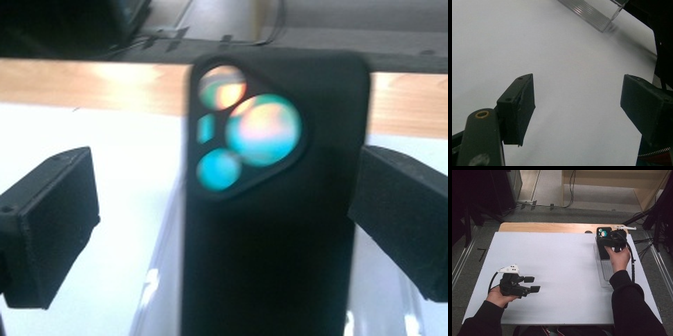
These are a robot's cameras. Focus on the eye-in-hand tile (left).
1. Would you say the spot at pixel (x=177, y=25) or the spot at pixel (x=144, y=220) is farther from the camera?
the spot at pixel (x=177, y=25)
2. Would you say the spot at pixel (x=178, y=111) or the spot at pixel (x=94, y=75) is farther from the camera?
the spot at pixel (x=94, y=75)
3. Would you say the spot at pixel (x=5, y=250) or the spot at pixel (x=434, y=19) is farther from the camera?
the spot at pixel (x=434, y=19)
